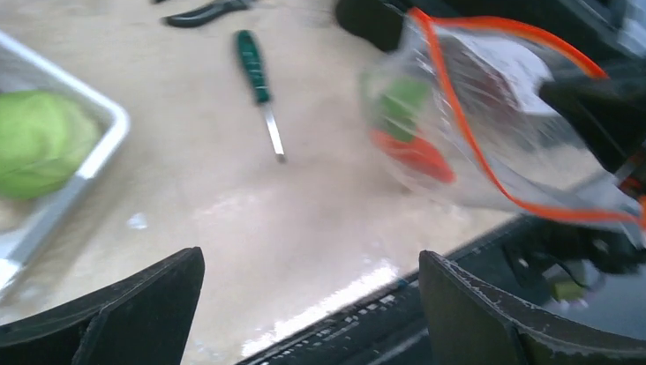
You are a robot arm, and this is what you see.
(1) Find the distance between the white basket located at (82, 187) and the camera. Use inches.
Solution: 12.2 inches
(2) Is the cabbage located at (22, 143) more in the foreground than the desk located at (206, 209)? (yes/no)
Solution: yes
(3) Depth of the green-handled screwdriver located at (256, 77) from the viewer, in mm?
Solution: 446 millimetres
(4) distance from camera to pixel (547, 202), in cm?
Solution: 27.0 centimetres
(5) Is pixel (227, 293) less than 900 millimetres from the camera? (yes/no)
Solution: yes
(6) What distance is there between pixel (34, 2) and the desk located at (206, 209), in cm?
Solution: 27.4 centimetres
